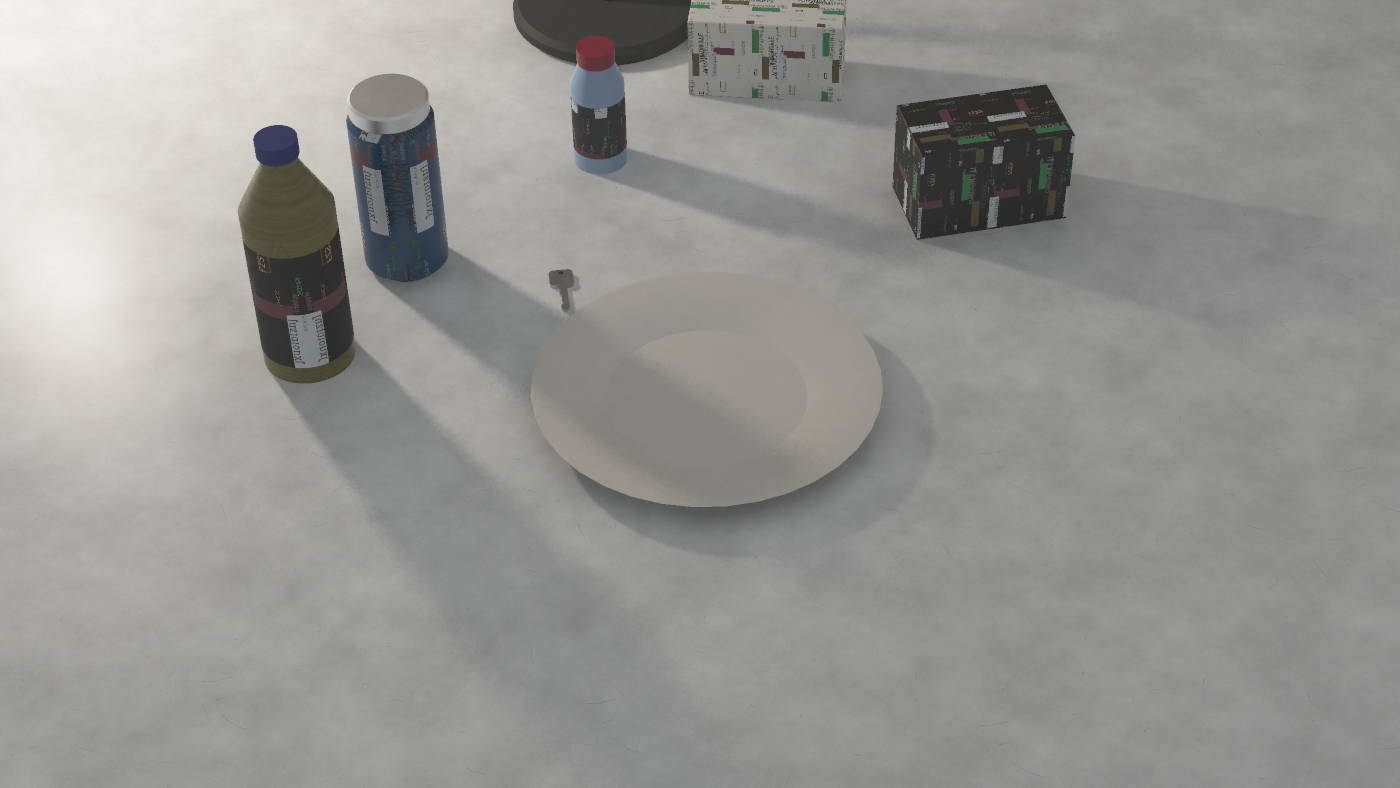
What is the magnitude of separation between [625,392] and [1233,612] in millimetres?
455

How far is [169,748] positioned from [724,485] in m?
0.408

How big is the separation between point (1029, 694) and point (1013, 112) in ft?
1.710

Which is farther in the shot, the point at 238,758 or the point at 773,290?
the point at 773,290

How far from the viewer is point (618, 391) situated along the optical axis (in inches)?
68.11

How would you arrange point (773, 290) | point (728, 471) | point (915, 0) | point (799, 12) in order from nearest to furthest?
point (728, 471) < point (773, 290) < point (799, 12) < point (915, 0)

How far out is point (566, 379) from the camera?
68.04 inches

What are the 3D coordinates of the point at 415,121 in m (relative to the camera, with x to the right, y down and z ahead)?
(-0.205, -0.196, 1.738)

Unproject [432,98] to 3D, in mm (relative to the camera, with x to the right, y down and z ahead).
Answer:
(-223, -246, 2009)

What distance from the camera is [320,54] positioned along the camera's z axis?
205.9 centimetres

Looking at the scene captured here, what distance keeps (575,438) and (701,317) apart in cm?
16.2

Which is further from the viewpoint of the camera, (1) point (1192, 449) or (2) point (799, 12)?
(2) point (799, 12)

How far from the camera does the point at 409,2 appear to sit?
6.946ft

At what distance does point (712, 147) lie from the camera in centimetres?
195.3

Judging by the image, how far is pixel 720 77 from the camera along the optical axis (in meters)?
1.992

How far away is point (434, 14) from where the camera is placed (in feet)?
6.898

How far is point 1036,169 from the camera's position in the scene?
1.838 m
